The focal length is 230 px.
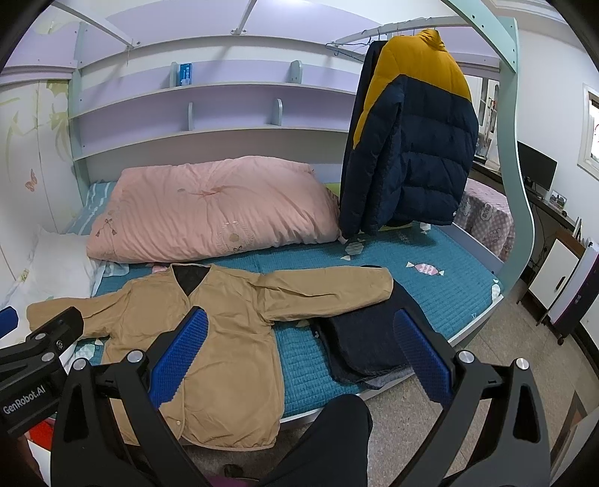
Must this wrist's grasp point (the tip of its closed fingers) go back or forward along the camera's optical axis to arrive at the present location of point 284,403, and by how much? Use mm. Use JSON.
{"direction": "forward", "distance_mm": 281}

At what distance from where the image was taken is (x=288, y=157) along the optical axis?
124.0cm

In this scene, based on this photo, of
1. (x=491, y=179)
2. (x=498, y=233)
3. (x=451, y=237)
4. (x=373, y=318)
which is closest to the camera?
(x=373, y=318)

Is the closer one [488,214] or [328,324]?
[328,324]

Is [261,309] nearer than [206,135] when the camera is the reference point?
Yes

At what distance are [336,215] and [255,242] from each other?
30.6cm

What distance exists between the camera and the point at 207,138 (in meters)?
1.017

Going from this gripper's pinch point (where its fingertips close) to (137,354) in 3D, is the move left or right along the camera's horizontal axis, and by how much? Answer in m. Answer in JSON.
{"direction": "left", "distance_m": 0.065}

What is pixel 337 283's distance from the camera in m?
0.602

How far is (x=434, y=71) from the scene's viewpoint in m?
0.501

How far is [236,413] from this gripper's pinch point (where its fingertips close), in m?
0.391

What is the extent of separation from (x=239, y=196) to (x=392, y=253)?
64.0cm

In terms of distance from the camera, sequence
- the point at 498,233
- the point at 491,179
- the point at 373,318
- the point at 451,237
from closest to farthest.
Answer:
1. the point at 373,318
2. the point at 498,233
3. the point at 451,237
4. the point at 491,179

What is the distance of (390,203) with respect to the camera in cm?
75.6

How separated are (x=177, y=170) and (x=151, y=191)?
189mm

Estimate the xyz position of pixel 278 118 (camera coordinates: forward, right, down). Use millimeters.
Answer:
(1031, -106, -645)

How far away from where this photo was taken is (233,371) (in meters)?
0.442

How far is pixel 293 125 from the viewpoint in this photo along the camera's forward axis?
3.849ft

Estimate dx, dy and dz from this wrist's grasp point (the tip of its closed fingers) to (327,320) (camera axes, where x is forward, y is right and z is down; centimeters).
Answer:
(41.5, 6.6, 14.3)

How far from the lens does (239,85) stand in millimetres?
942

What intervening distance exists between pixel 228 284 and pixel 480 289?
3.165 ft

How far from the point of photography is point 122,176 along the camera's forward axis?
0.796 m

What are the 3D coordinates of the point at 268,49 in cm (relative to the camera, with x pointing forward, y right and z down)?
(88.9, -16.8, -104.8)

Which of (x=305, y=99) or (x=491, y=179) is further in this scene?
(x=491, y=179)

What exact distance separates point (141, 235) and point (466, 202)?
1401 mm

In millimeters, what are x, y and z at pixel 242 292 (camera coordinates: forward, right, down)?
(653, -169, 132)

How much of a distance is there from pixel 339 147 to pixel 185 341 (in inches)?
55.59
